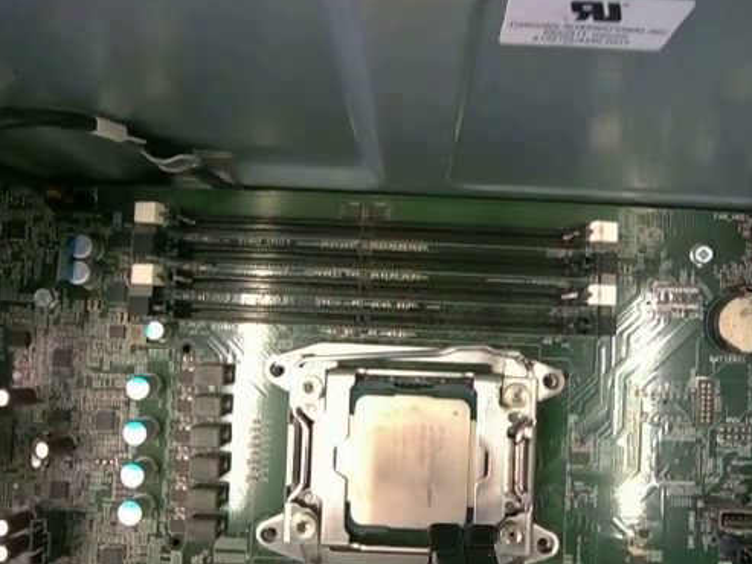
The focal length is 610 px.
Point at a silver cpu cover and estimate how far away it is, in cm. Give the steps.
Pixel: (412, 438)
Opposite edges: (288, 454), (533, 461)
Apparent size = √((533 − 288)² + (461 − 454)²) = 245 px
Real size ≈ 8.2 cm
Distance from the camera = focal length × real size / apparent size = 610 × 8.2 / 245 = 20.4 cm
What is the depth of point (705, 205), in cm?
21.3
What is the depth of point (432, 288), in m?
0.208
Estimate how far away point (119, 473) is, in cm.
20.5
